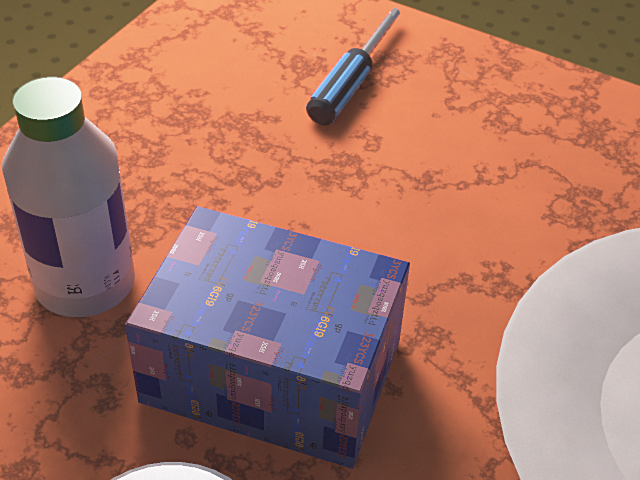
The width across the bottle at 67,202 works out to 5.3 cm.
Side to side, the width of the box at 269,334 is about 12.3 cm.
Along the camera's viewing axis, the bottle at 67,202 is 48.0 cm out.
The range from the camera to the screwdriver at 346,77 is 65.2 cm.
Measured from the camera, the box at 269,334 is 45.7 cm away.
